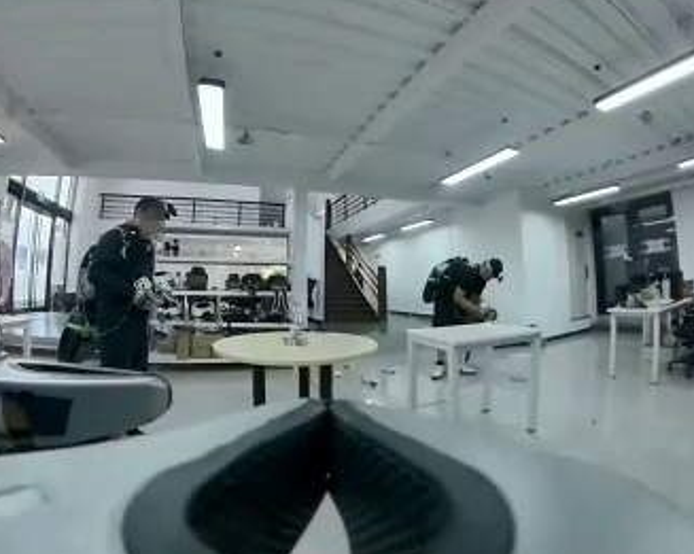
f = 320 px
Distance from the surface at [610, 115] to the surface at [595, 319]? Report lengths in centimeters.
419.1 cm
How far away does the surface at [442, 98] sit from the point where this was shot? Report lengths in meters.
2.733 m
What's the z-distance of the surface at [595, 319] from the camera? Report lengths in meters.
5.405 m
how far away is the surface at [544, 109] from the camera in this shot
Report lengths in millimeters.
2807 mm
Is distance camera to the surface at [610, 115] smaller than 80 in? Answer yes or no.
no
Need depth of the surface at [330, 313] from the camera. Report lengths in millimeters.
5641 mm
